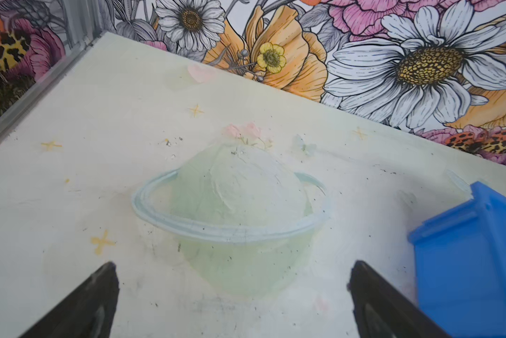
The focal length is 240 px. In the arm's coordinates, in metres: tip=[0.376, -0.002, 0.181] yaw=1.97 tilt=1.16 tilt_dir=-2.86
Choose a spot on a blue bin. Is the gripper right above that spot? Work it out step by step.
Blue bin: at (498, 265)
Where the gripper would land: (192, 318)
Offset right in the image ≈ 0.276 m
Offset up in the image ≈ 0.034 m
Image right, in the arm's axes = (cos(yaw), sin(yaw)) = (cos(1.97), sin(1.97)) = (-0.389, 0.921)
Image up, in the arm's axes = (-sin(yaw), cos(yaw)) = (-0.921, -0.389)
Move = offset right × image right + offset up × image up = 0.276 × (-0.389, 0.921) + 0.034 × (-0.921, -0.389) = (-0.139, 0.241) m
Target = tip + move = (0.376, -0.002) + (-0.139, 0.241) = (0.237, 0.239) m
Length of the move = √((-0.139)² + 0.241²) = 0.278 m
Lined up (within 0.02 m)? 0.278 ≥ 0.02, so no
